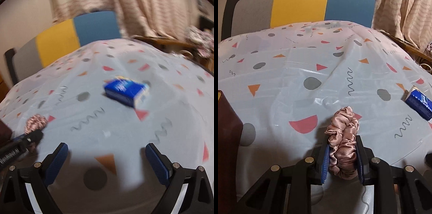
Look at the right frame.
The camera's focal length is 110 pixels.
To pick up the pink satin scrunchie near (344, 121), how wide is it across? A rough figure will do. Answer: 1 in
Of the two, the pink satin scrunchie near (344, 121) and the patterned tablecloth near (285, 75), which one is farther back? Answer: The patterned tablecloth
